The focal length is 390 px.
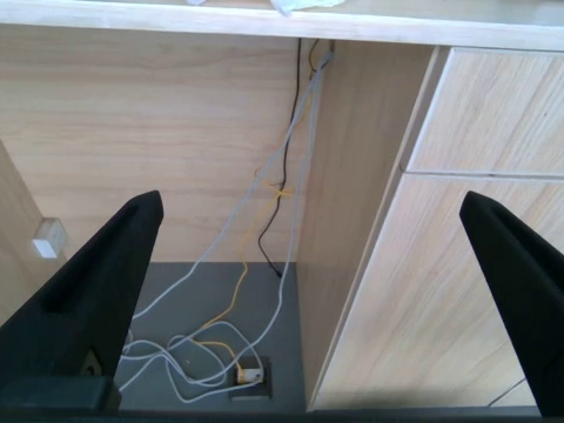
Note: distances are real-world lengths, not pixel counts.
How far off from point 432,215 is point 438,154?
3.32 inches

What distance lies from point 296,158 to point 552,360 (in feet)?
2.961

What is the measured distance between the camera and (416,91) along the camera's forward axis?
1.129 feet

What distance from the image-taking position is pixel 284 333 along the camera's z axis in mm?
1131

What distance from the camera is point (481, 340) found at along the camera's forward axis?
64.2 centimetres

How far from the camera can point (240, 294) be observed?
1197mm

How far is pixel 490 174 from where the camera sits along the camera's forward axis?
14.69 inches

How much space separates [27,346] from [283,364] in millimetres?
1078

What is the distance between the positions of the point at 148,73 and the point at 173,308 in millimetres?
664

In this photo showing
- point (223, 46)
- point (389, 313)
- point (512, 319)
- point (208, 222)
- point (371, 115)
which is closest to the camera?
point (512, 319)

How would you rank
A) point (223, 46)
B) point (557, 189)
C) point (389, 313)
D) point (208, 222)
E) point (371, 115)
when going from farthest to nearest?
point (208, 222), point (223, 46), point (389, 313), point (371, 115), point (557, 189)

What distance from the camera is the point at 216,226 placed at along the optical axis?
1158mm

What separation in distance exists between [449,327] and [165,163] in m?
0.738

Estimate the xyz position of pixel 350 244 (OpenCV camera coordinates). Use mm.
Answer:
(101, 50, 578)

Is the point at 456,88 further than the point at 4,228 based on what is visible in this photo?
No

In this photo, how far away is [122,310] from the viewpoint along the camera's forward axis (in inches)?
4.14

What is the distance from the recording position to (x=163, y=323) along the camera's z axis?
1134mm

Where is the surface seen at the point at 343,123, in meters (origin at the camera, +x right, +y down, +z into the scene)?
(0.100, -0.140, 0.642)

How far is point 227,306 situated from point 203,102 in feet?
1.958

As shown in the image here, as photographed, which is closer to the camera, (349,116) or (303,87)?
(349,116)

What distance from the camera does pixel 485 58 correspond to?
28.8 centimetres

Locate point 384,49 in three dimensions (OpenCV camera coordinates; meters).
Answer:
(0.115, -0.179, 0.442)

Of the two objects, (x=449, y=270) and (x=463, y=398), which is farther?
(x=463, y=398)
